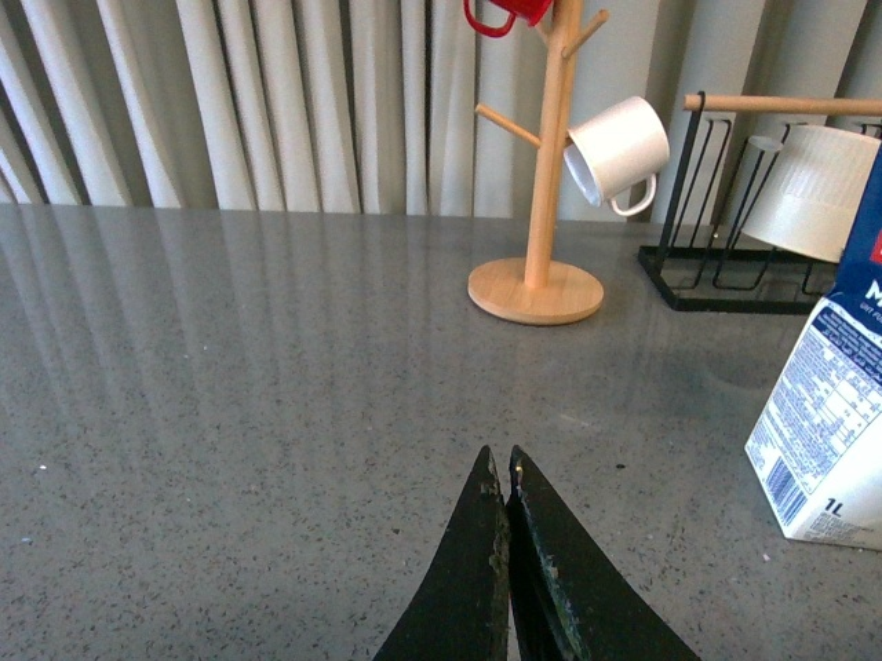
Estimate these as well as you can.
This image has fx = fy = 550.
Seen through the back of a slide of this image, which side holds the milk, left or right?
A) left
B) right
A
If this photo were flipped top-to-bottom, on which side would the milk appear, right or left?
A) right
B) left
A
